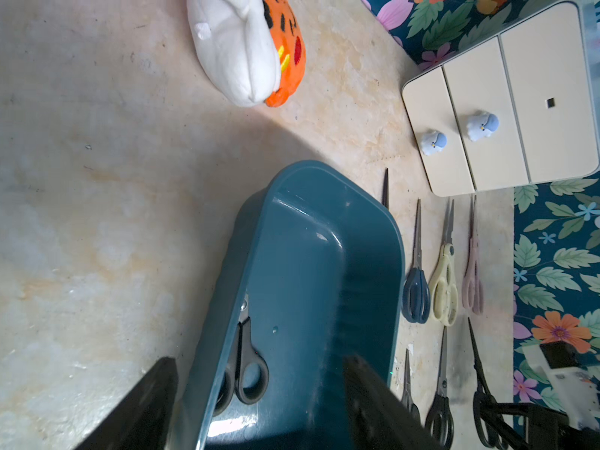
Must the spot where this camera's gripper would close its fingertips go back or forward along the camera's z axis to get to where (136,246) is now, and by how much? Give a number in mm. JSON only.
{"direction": "forward", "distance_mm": 65}

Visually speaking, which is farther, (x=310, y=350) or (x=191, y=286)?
(x=310, y=350)

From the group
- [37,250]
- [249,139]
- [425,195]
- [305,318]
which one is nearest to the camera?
[37,250]

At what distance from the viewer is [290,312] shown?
0.239 meters

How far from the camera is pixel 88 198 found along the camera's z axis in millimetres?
142

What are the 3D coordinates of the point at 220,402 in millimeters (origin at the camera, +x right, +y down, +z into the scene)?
(-60, 125, 181)

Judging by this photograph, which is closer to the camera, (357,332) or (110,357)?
(110,357)

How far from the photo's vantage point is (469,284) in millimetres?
509

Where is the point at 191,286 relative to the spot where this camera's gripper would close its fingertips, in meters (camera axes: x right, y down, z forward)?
(-0.070, -0.007, 0.088)

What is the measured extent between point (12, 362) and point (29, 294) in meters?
0.035

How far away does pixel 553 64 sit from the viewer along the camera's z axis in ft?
0.985

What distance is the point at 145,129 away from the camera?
16.6 centimetres

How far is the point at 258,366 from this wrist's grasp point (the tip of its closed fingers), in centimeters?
13.7

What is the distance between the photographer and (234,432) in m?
0.198

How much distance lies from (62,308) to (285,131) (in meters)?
0.219

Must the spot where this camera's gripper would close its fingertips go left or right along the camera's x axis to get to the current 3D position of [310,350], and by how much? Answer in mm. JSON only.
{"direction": "right", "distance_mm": 22}

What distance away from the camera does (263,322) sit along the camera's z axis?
219mm

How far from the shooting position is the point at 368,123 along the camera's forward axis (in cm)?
34.1

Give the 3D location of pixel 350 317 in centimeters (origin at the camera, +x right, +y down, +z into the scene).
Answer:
(5.0, 9.0, 26.9)

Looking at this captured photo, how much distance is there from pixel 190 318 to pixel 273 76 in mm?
175

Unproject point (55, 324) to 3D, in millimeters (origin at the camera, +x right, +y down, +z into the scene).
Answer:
(-144, 55, 129)

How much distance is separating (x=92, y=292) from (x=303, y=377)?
0.194 m

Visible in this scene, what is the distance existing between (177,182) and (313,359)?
0.203m

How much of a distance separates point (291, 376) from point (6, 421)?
0.640 ft

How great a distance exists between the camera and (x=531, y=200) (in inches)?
30.12

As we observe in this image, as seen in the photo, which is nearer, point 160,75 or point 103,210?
point 103,210

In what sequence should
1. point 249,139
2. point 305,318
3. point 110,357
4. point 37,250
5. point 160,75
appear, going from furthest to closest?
point 305,318
point 249,139
point 160,75
point 110,357
point 37,250
